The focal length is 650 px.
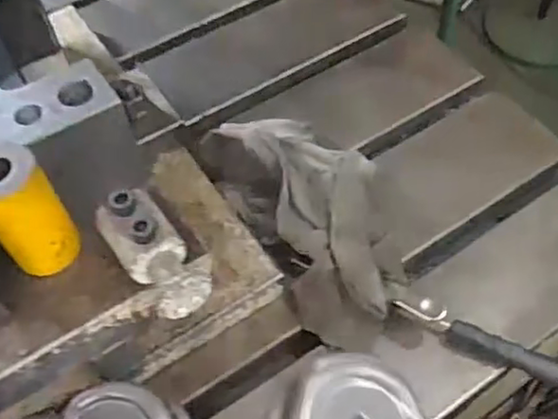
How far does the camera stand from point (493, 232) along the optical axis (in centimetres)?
62.6

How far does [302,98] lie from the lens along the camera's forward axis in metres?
0.76

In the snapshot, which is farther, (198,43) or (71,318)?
(198,43)

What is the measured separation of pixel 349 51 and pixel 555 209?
30.1 centimetres

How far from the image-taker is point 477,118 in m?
0.72

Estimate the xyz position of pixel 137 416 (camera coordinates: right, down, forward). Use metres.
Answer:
(-0.108, 0.160, 0.505)

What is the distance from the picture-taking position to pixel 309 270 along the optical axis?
1.988ft

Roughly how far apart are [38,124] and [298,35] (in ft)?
1.35

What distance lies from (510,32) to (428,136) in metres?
1.98

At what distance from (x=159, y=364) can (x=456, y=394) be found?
0.26 meters

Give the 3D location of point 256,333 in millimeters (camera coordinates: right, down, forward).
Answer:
(-21, 116, 611)

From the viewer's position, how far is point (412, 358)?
1.864ft

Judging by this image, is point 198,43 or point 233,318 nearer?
point 233,318

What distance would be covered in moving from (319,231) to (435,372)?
0.17 m

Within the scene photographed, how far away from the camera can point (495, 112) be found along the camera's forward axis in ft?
2.35

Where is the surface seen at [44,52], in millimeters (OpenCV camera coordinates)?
(-224, -150, 644)

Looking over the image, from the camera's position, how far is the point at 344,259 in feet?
1.96

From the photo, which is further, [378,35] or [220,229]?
[378,35]

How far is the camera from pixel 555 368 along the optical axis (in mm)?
556

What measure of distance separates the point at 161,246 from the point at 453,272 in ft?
0.95

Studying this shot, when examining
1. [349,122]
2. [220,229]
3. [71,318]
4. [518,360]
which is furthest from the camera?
[349,122]

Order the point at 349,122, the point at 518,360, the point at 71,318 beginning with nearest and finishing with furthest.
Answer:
the point at 71,318 → the point at 518,360 → the point at 349,122

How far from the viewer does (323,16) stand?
822 mm
